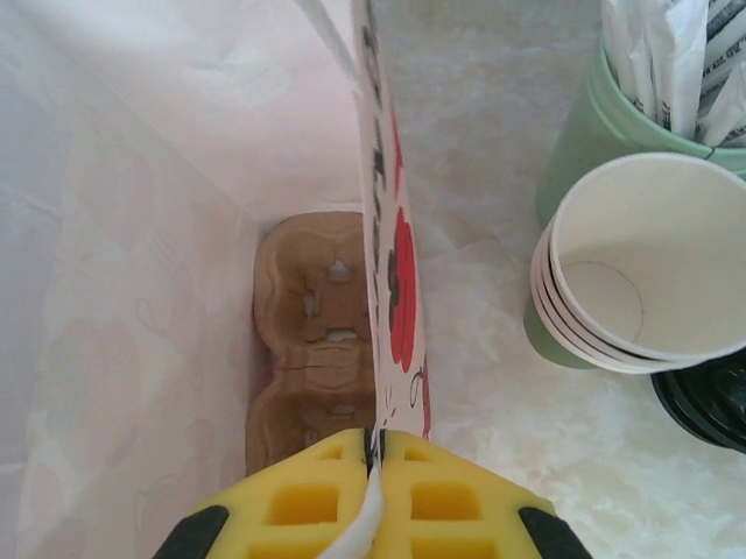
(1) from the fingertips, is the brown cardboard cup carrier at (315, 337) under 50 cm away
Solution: yes
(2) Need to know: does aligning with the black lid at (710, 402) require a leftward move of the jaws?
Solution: no
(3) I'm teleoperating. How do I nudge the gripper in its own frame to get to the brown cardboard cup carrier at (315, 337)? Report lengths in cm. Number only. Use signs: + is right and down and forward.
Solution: -3.8, 9.3, 19.3
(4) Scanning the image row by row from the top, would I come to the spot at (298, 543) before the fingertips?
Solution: no
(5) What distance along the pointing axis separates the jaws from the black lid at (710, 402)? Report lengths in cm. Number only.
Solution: 13.3
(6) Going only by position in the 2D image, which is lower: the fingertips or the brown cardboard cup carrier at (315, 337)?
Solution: the fingertips
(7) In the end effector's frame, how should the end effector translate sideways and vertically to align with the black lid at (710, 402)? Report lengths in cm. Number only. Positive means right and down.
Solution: 19.2, 10.0
